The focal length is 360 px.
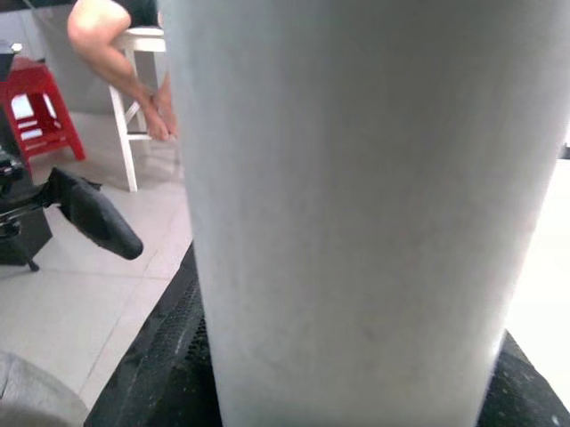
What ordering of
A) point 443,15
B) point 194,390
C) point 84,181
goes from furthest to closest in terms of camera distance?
point 84,181
point 194,390
point 443,15

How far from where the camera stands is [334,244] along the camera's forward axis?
49 mm

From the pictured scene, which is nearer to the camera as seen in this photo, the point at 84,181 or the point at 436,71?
the point at 436,71

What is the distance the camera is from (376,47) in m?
0.040

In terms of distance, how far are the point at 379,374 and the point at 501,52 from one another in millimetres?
48

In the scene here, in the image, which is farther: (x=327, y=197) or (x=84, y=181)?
(x=84, y=181)

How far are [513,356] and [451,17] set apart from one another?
5.8 cm

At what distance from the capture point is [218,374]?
0.061 m

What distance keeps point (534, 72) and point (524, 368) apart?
0.051 metres

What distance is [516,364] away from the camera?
0.064 m

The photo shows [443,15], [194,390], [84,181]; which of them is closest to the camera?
[443,15]

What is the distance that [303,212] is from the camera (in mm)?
48

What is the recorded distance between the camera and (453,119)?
43 mm

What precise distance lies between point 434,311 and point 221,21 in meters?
0.048

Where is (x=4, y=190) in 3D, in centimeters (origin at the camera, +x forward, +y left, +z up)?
(20.4, 16.1, 1.1)

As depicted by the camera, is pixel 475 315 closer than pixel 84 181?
Yes

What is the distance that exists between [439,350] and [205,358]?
0.038m

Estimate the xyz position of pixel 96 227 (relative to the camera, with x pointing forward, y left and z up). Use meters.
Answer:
(0.209, 0.110, -0.010)

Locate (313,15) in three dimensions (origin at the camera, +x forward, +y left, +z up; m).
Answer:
(0.040, -0.003, 0.021)

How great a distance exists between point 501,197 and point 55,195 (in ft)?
0.797

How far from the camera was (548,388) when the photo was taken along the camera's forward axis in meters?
0.063

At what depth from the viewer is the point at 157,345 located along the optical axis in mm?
64

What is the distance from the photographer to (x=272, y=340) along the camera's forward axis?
2.27 inches
